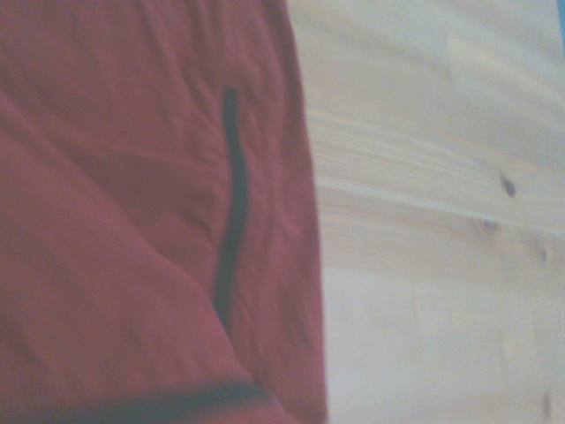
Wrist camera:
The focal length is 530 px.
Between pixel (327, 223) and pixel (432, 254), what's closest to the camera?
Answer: pixel (327, 223)
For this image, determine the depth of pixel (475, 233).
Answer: 0.380 m
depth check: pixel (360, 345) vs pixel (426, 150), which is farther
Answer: pixel (426, 150)
